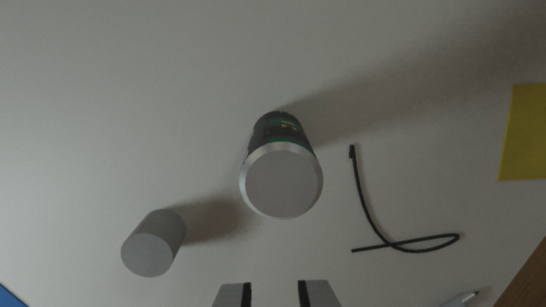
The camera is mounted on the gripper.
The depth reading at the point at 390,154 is 32cm.
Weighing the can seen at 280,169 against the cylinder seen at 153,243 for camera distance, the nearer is the can.
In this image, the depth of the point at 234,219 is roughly 34cm.
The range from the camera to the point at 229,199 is 33cm.
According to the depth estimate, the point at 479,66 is 29cm from the camera.
